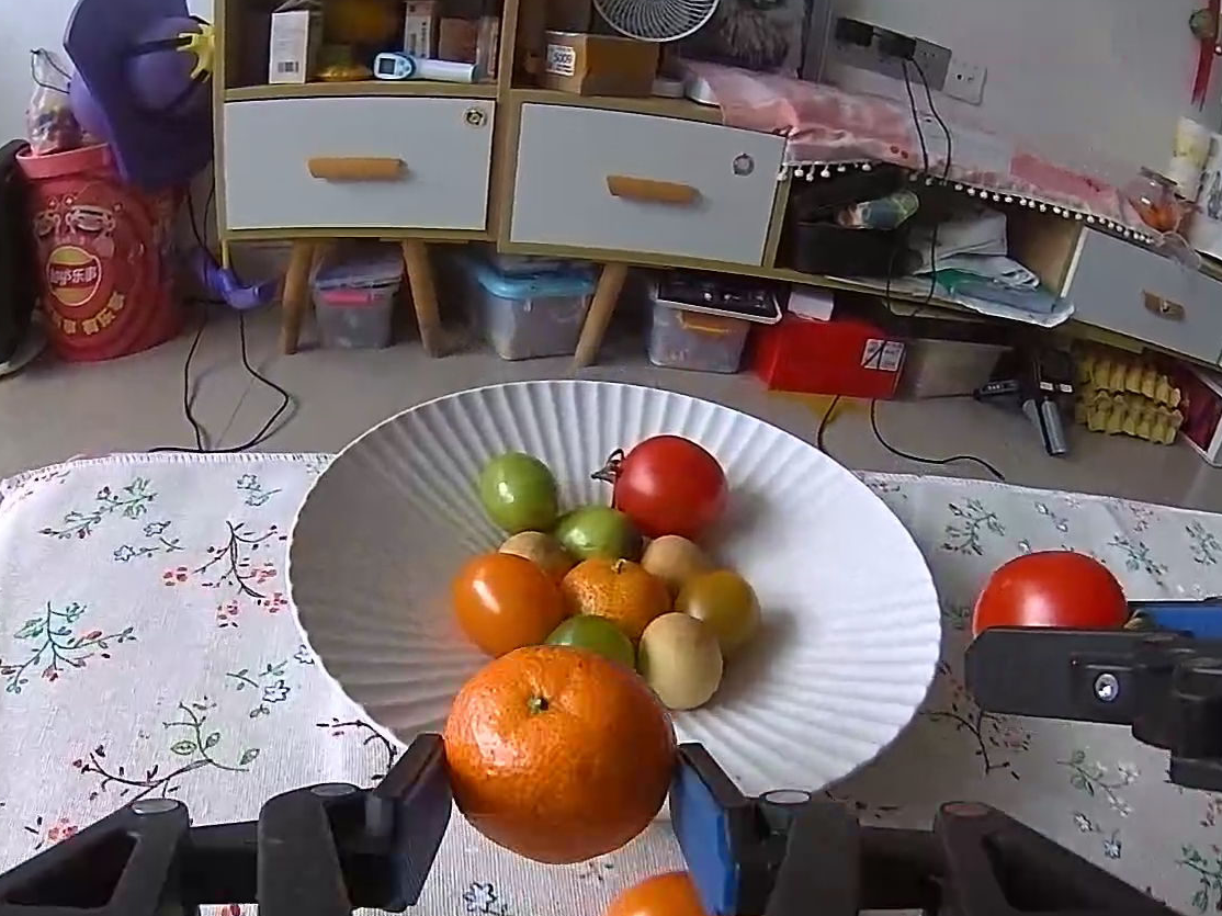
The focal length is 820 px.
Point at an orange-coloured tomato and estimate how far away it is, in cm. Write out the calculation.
Pixel: (508, 603)
Endpoints: (455, 617), (557, 583)
Apparent span = √((557 - 455)² + (617 - 583)²) = 108 px
True span ≈ 3.2 cm
Depth = focal length × true span / apparent span = 820 × 3.2 / 108 = 24.3 cm
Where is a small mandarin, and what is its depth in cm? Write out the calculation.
Pixel: (618, 595)
Endpoints: (568, 570), (660, 615)
Apparent span = √((660 - 568)² + (615 - 570)²) = 102 px
True span ≈ 3.2 cm
Depth = focal length × true span / apparent span = 820 × 3.2 / 102 = 25.7 cm
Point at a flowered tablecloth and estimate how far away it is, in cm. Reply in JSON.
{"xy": [91, 642], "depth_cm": 25.2}
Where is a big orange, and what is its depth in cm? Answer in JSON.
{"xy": [559, 768], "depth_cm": 13.3}
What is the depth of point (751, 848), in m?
0.103
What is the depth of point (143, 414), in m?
0.980
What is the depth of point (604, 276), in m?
1.104
